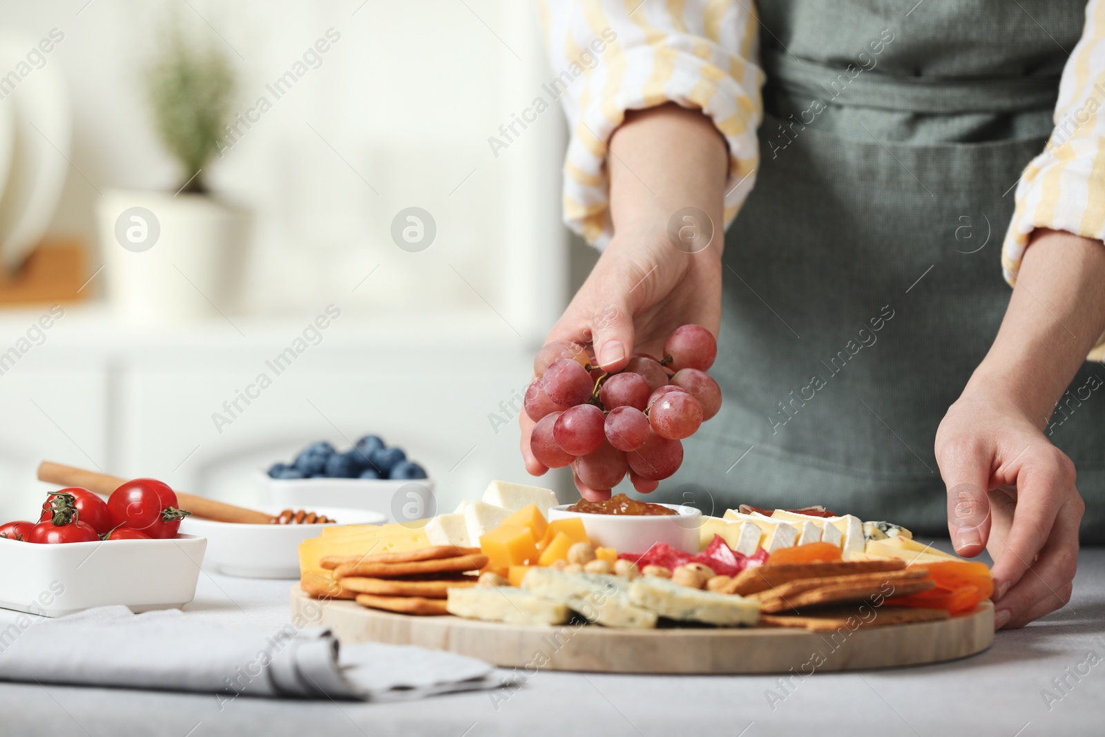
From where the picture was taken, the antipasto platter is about 69.0 cm away.
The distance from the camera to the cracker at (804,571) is 71.8 cm.
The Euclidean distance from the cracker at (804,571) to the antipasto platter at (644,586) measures 7.7 cm.
